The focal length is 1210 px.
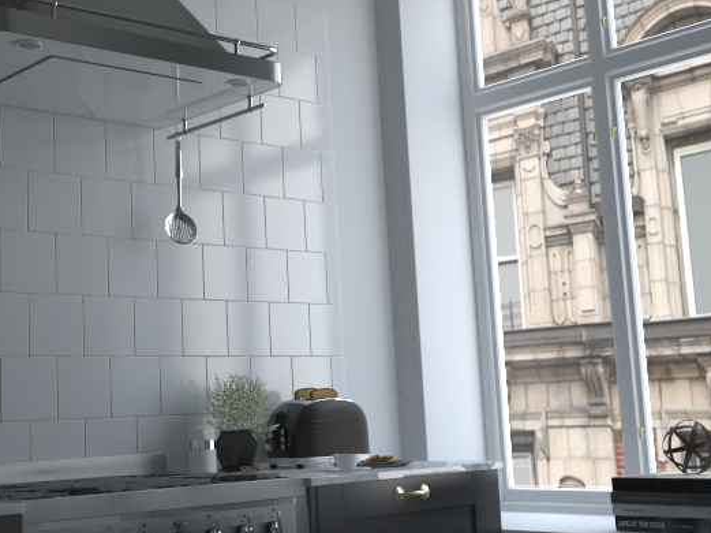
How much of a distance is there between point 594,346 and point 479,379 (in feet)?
1.50

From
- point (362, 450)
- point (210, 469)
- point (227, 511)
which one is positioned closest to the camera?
point (227, 511)

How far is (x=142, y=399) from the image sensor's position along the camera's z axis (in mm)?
3382

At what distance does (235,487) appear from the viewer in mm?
2814

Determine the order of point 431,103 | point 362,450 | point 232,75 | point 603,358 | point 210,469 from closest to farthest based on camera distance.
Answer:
point 232,75
point 210,469
point 362,450
point 603,358
point 431,103

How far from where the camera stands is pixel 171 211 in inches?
139

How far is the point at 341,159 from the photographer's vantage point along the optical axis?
13.3 feet

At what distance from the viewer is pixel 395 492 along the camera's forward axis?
316 centimetres

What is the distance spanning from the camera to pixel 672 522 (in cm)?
328

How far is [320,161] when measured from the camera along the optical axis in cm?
398

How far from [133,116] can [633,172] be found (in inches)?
63.3

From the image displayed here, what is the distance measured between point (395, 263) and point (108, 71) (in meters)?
1.51

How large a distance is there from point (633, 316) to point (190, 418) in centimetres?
143

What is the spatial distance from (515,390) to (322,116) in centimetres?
114

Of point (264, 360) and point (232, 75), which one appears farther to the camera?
point (264, 360)

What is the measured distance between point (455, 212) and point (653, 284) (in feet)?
2.50

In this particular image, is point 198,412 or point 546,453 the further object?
point 546,453

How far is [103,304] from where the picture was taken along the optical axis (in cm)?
333

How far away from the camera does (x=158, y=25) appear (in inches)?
113

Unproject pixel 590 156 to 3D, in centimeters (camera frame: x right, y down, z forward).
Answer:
(77, -36, 403)

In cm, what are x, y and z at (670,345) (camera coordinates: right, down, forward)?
(96, 24, 380)

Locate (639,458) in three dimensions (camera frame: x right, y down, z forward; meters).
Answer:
(0.87, 0.59, 3.82)
